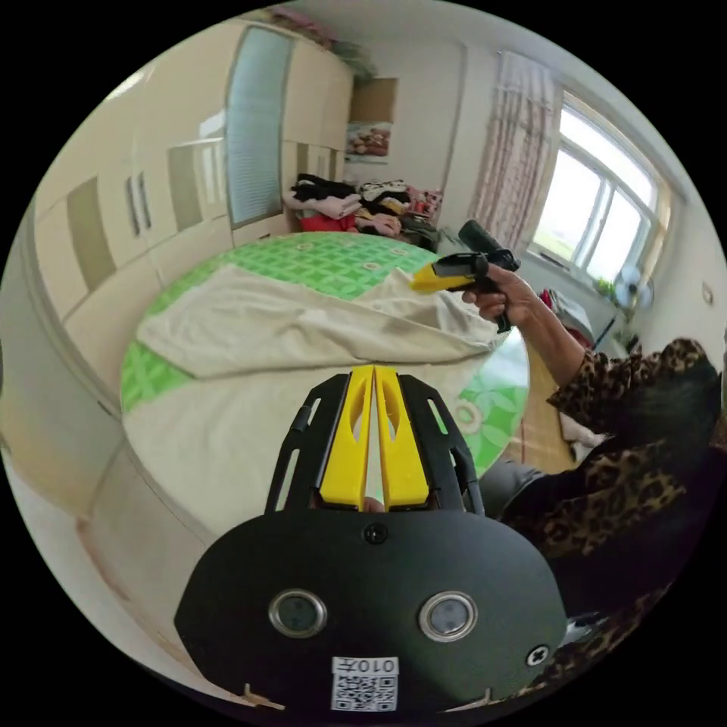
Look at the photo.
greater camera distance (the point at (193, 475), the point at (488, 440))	The point at (488, 440).
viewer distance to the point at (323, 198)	45 inches.
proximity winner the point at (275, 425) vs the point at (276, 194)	The point at (275, 425).
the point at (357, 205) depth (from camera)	58 inches.
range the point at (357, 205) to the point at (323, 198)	18 inches.
